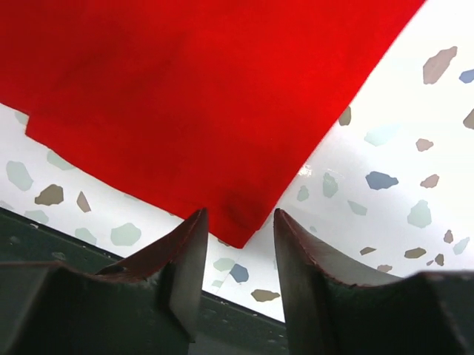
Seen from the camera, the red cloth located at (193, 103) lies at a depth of 15.2 centimeters.
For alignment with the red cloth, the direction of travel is left.
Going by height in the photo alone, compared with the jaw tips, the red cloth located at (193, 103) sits higher.
